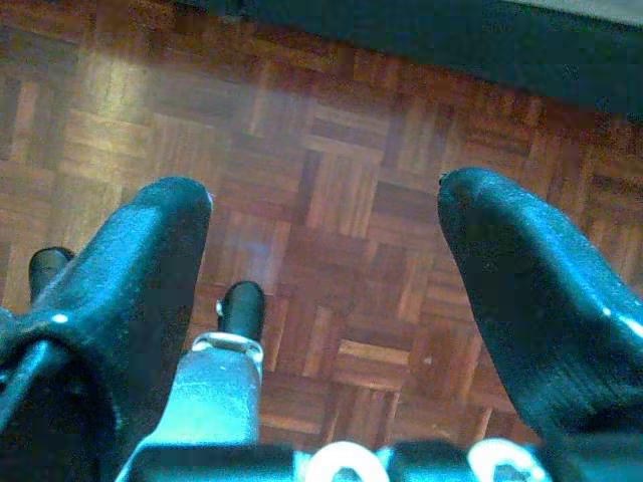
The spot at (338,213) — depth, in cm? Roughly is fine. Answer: 68cm
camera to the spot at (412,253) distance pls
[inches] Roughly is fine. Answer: 28in
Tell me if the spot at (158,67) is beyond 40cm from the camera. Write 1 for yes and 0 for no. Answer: 1
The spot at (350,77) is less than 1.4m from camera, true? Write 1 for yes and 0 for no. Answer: 1
